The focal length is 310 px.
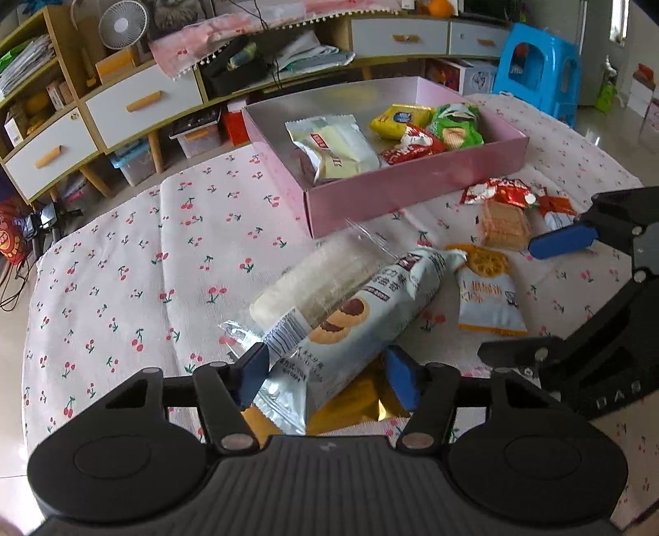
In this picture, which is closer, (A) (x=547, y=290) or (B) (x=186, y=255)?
(A) (x=547, y=290)

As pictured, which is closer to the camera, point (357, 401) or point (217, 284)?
point (357, 401)

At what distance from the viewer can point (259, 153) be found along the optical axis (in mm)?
297

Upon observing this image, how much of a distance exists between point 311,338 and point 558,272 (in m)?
0.20

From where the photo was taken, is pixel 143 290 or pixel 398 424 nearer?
pixel 398 424

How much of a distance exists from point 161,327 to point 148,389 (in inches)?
5.47

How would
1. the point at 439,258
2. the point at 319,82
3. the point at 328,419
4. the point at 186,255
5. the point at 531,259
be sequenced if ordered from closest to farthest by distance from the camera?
the point at 328,419
the point at 439,258
the point at 531,259
the point at 186,255
the point at 319,82

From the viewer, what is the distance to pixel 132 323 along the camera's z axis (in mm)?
201

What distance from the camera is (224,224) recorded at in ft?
0.83

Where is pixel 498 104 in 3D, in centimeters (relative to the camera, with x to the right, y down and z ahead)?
(28.2, -28.8, 38.3)

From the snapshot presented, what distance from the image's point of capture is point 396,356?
0.403 ft

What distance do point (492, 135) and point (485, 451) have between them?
352 millimetres

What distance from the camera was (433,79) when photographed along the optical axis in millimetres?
1267

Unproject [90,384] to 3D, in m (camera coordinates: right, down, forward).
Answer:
(-0.180, 0.079, 0.172)

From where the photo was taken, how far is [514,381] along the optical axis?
8.0cm

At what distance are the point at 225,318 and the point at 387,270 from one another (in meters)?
0.11

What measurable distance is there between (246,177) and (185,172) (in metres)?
0.09

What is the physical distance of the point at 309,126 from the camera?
24.4 centimetres

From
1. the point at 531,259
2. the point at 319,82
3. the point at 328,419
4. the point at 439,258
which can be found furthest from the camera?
the point at 319,82

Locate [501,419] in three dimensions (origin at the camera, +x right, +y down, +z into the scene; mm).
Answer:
(43, 35, 62)

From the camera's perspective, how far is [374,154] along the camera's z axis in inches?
8.43

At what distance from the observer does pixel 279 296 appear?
7.15 inches

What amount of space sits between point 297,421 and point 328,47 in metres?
1.18
